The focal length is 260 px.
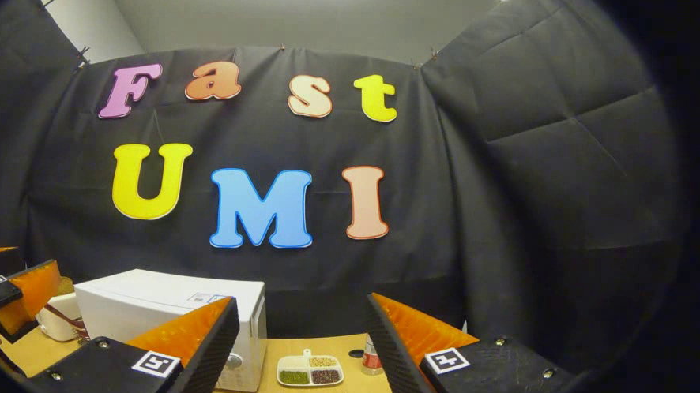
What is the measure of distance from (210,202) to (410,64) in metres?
1.181

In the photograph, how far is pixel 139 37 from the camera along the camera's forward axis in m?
1.348

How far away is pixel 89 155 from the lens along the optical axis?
0.582m

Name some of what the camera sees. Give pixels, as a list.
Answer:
- microwave (171, 315)

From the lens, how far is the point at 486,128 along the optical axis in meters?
0.693

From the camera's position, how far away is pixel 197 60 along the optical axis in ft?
2.737

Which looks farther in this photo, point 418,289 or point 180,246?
point 418,289

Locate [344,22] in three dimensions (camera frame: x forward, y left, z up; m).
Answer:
(1.670, -0.051, 1.655)

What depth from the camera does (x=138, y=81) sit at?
708 mm

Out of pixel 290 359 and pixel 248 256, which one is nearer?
pixel 290 359

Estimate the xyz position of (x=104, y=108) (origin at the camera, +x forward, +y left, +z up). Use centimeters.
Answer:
(62.7, 101.2, 44.1)

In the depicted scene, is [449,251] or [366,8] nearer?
[449,251]

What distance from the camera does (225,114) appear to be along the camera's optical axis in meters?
0.813

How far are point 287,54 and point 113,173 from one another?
962 millimetres

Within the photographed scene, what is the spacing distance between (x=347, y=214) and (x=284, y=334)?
20.59 inches

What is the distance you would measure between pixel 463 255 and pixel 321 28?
7.314 feet

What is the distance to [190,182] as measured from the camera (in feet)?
2.383

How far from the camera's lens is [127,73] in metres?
0.688
